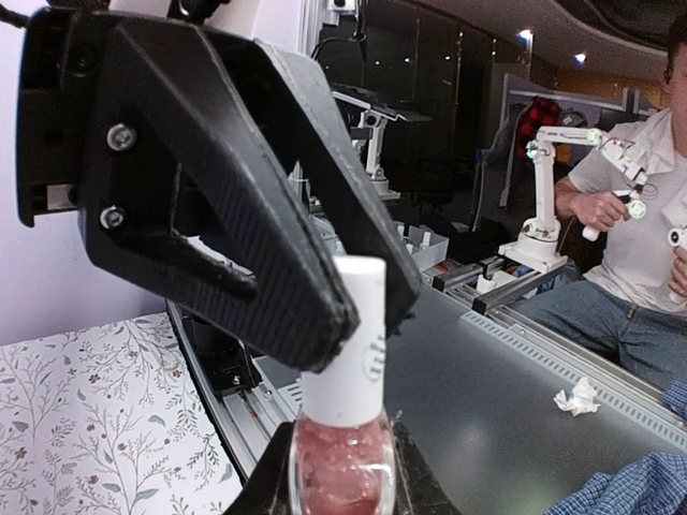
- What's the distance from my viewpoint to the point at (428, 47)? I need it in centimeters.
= 348.3
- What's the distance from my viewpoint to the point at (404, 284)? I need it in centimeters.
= 7.0
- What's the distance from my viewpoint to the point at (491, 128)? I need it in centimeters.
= 403.1
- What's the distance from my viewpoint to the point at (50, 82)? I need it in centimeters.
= 6.2
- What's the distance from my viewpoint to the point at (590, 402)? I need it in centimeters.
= 40.4
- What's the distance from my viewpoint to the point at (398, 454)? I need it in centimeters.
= 6.9
